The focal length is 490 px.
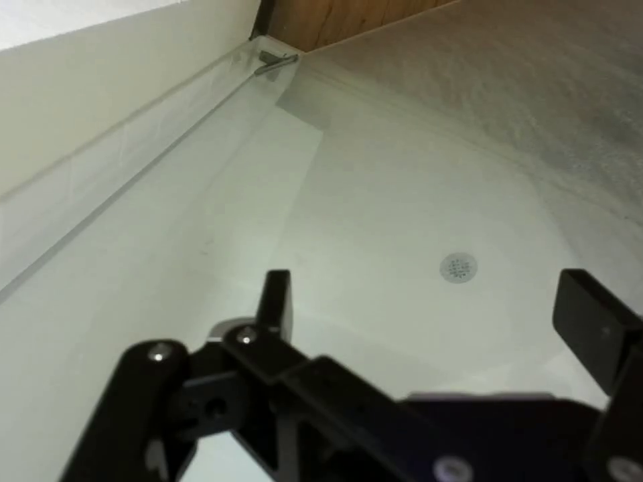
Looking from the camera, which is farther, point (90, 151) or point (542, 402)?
point (90, 151)

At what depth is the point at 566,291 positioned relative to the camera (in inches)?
6.06

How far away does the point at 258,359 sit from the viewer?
4.20 inches

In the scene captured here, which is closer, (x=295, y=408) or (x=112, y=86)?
(x=295, y=408)

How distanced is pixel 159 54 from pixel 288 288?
58.3 centimetres

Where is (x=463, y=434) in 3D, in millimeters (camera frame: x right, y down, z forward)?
(26, 35, 88)

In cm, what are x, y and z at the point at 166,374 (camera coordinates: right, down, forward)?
(-3.2, 2.7, 10.1)

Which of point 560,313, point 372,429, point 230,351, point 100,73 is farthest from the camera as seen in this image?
point 100,73

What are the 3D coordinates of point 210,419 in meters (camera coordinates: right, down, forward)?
(-0.026, 0.042, 0.115)

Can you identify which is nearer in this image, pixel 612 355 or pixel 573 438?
pixel 573 438

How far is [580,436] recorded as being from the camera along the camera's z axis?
0.282 ft

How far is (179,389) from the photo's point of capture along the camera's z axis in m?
0.10

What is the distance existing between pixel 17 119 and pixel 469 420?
44.1 cm

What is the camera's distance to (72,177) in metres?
0.54

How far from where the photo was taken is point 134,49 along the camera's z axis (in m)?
0.55

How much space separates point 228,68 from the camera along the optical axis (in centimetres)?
96.9

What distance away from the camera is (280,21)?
43.43 inches

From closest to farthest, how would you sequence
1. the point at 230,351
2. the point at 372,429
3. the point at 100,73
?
1. the point at 372,429
2. the point at 230,351
3. the point at 100,73

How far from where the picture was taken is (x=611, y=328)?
0.419 ft

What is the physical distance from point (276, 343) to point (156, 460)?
0.04 m

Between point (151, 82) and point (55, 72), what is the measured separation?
0.22 meters

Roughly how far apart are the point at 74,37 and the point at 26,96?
2.78 inches

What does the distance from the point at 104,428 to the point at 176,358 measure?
22 millimetres
